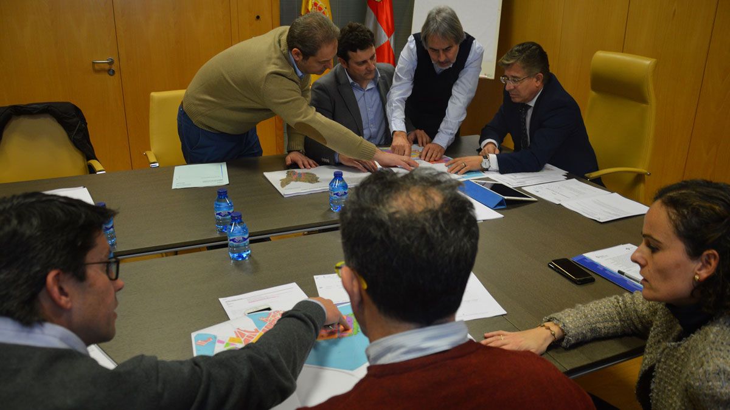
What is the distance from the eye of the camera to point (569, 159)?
2.95 metres

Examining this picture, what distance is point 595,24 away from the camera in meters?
4.31

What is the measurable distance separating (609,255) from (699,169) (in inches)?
92.7

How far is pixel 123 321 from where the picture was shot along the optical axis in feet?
4.99

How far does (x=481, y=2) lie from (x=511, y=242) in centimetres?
362

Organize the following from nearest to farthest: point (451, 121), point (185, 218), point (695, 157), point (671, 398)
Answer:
point (671, 398), point (185, 218), point (451, 121), point (695, 157)

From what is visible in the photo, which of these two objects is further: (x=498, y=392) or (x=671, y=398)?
(x=671, y=398)

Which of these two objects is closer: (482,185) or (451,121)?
(482,185)

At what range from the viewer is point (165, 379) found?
1004 millimetres

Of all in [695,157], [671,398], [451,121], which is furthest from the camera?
[695,157]

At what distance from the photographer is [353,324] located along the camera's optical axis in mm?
1499

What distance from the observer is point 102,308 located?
3.41 feet

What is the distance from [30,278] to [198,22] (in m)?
4.24

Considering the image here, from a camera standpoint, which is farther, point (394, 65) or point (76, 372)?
point (394, 65)

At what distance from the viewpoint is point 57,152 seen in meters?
3.34

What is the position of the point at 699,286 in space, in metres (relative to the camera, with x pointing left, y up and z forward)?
(-0.77, -0.19, 1.27)

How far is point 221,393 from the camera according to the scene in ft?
3.58

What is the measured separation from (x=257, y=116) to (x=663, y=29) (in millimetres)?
2857

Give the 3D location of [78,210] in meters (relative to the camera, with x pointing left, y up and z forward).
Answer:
(0.52, -0.01, 1.00)

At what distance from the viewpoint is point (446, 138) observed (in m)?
3.15

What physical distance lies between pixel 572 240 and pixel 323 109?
1.68m

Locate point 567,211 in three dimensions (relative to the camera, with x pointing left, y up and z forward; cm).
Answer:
(-86, -3, 233)

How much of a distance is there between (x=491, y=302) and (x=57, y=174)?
113 inches
